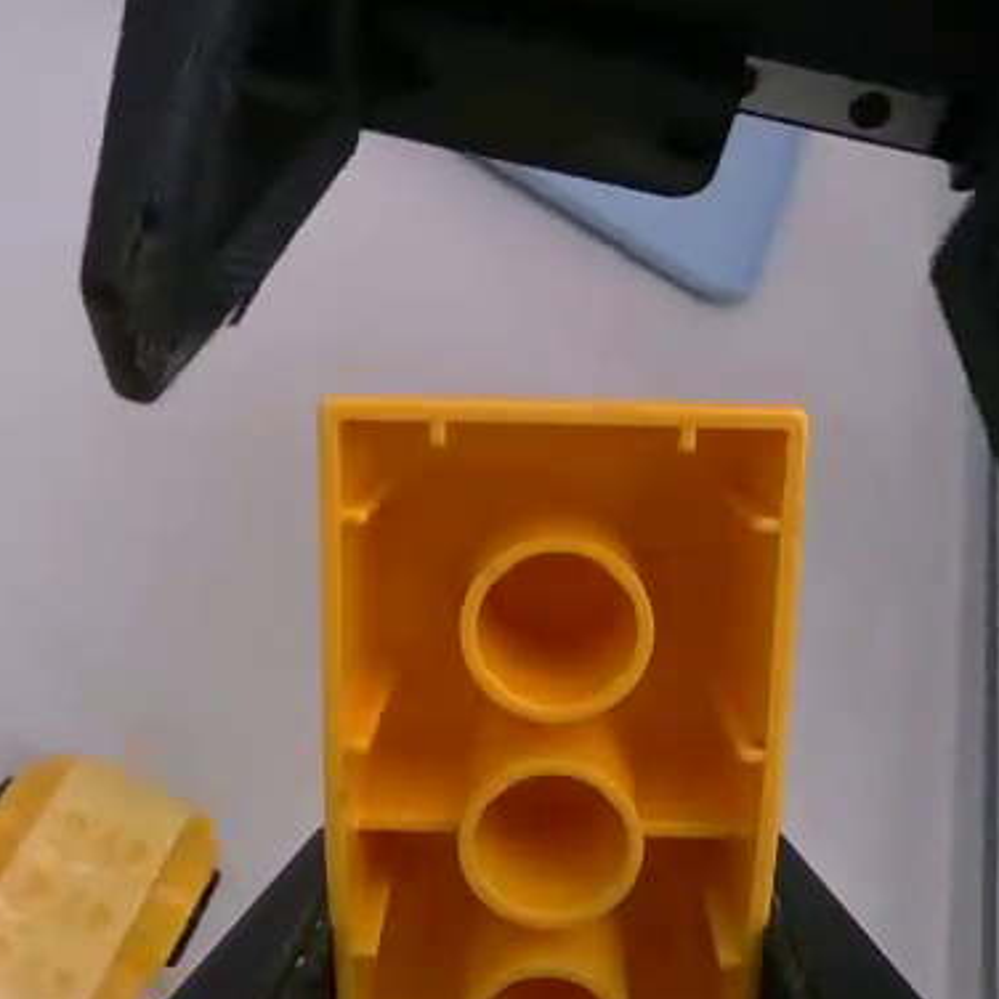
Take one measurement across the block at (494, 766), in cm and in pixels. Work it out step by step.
Real size ≈ 3.4 cm
Opposite edges: (328, 766), (782, 766)
Size in the image = 782 - 328 = 454 px
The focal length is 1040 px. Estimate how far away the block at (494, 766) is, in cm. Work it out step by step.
Depth = focal length · real size / size in the image = 1040 · 3.4 / 454 = 7.8 cm
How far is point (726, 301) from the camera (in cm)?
54.3
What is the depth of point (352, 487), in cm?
7.8
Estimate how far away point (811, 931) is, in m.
0.07
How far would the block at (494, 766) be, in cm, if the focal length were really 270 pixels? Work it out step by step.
Depth = focal length · real size / size in the image = 270 · 3.4 / 454 = 2.0 cm
